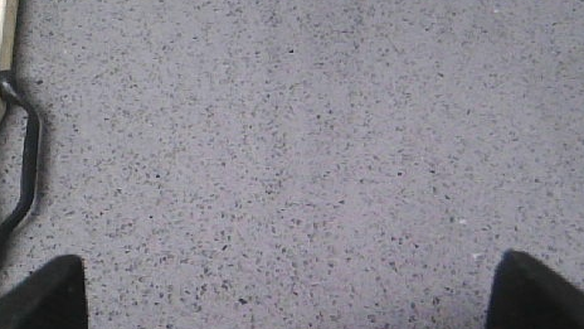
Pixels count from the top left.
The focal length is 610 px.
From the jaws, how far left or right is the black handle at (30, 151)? My estimate is 138 millimetres to the left.
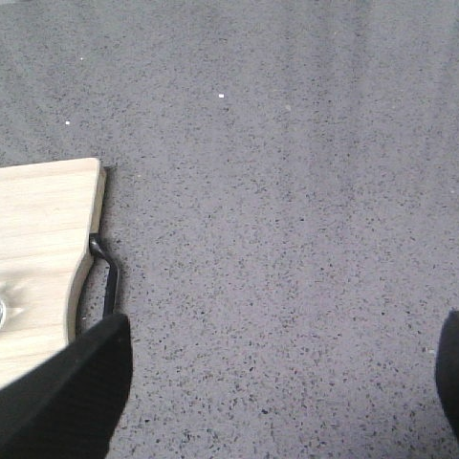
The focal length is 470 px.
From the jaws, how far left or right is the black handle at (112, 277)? My estimate is 129 millimetres to the left.
